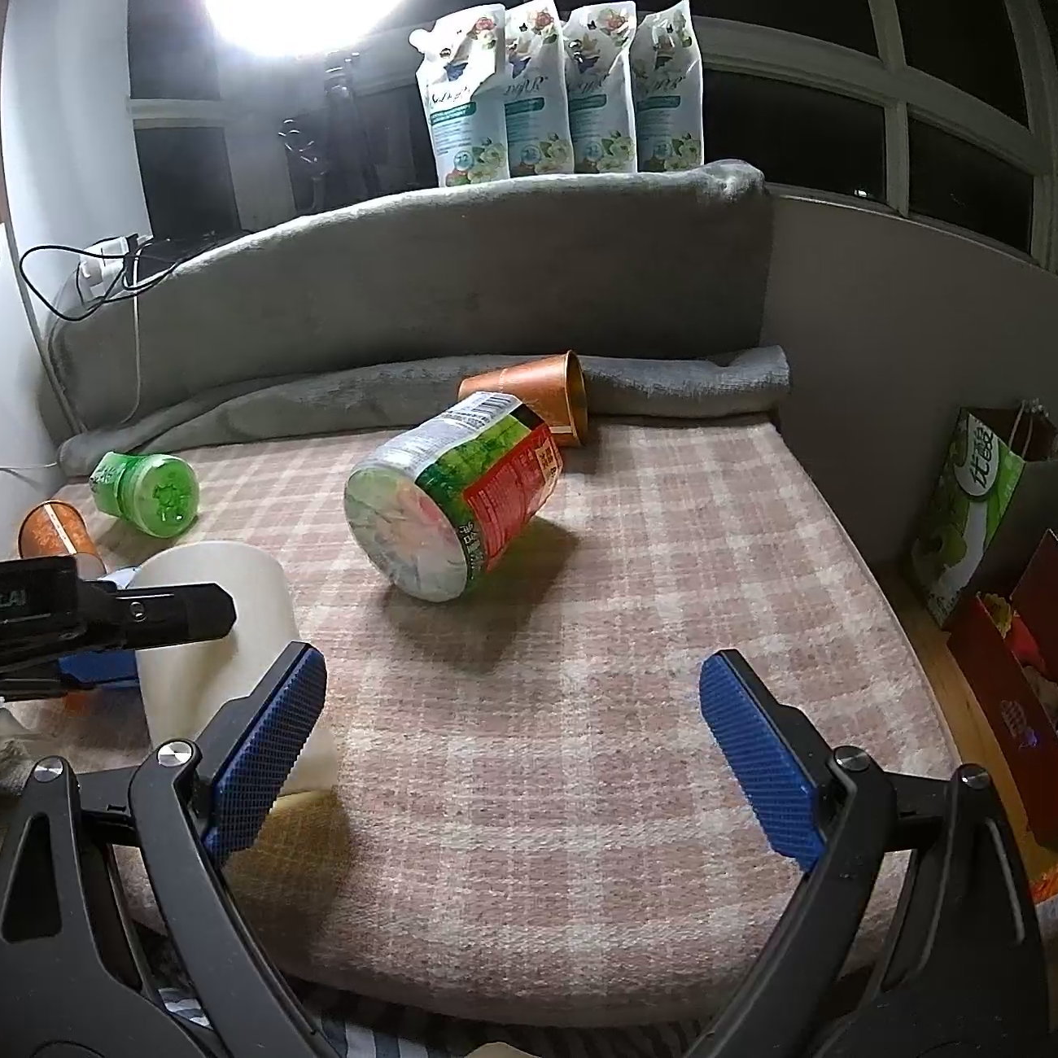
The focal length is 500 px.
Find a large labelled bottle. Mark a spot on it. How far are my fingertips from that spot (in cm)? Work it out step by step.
Where the fingertips would meet: pixel (512, 653), depth ≈ 12.9 cm
Large labelled bottle: pixel (454, 497), depth ≈ 21.3 cm
Ahead = object depth − fingertip depth = 21.3 − 12.9 = 8.4 cm
Right of the fingertips ≈ -2.4 cm
Down from the fingertips ≈ -4.4 cm
Distance = √(ahead² + right² + down²) = √(8.4² + (-2.4)² + (-4.4)²) = 9.8 cm
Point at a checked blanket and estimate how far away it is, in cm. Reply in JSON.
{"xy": [588, 652], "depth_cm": 21.9}
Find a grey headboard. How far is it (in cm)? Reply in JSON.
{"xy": [426, 261], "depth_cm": 37.6}
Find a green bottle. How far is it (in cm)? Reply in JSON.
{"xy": [149, 489], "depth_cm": 30.6}
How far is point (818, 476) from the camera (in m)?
0.462
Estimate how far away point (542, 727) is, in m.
0.192
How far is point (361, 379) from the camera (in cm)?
41.1
